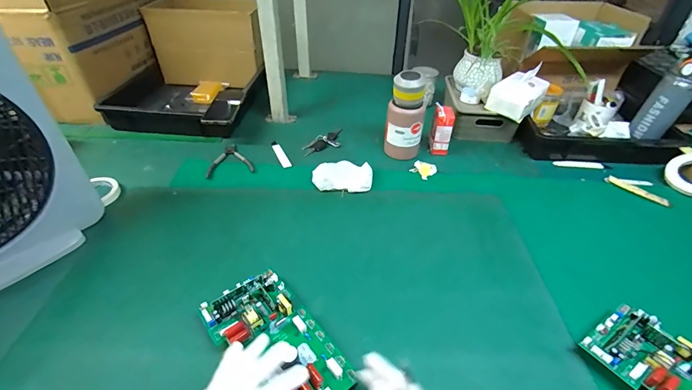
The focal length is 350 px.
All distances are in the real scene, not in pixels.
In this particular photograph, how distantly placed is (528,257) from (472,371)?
271mm

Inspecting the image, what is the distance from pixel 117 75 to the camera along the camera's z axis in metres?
0.97

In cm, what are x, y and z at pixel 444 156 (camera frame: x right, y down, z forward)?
(25.3, -10.0, 88.9)

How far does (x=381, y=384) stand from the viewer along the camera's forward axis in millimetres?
394

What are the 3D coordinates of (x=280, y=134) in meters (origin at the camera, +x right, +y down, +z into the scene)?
(-0.181, -0.167, 0.957)

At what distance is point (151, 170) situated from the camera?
31.39 inches

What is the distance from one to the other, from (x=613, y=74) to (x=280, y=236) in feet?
3.44

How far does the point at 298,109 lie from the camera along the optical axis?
107.1 cm

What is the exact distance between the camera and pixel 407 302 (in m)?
0.54

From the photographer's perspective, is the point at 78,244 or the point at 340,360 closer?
the point at 340,360

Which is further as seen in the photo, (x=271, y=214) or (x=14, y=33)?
(x=14, y=33)

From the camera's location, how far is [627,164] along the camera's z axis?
0.85 m

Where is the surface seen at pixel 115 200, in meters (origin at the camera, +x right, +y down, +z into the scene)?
(-0.481, 0.012, 0.721)

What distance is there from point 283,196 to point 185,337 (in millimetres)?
331

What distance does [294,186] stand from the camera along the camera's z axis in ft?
2.53

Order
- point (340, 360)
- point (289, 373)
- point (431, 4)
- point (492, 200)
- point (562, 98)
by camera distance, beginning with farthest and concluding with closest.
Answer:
point (431, 4), point (562, 98), point (492, 200), point (340, 360), point (289, 373)

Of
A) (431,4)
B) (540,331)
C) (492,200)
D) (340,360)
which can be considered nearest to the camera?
(340,360)

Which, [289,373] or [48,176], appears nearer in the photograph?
[289,373]

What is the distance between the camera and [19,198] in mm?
567

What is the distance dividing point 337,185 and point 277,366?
1.426 feet

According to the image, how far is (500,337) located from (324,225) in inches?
13.60

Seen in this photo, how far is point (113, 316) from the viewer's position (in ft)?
1.70

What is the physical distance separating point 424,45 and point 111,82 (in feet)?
6.54
